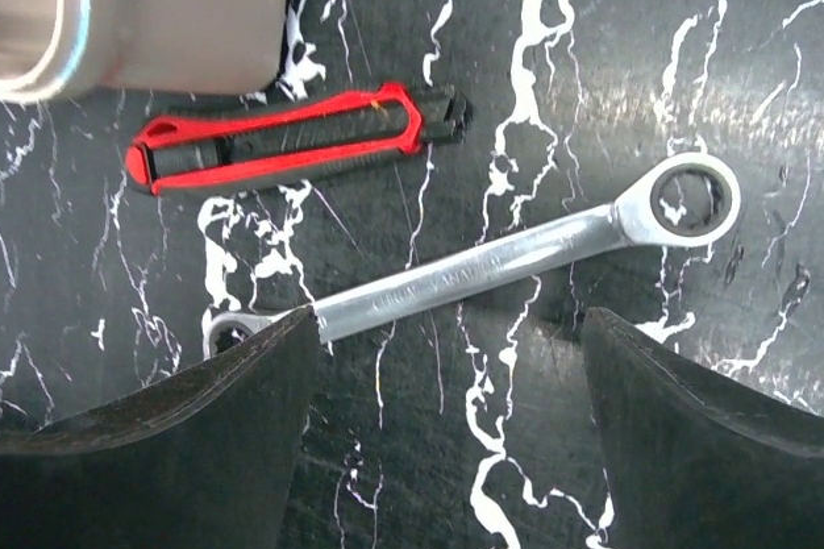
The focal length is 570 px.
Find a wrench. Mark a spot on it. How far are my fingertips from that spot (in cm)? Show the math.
Where the fingertips would meet: pixel (449, 320), depth ≈ 14.9 cm
Wrench: pixel (620, 224), depth ≈ 20.6 cm
Ahead = object depth - fingertip depth = 20.6 - 14.9 = 5.7 cm
Right of the fingertips ≈ 6.1 cm
Down from the fingertips ≈ -2.7 cm
Distance = √(ahead² + right² + down²) = √(5.7² + 6.1² + (-2.7)²) = 8.8 cm
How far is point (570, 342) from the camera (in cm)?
22.1
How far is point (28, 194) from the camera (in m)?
0.296
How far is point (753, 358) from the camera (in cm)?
20.2
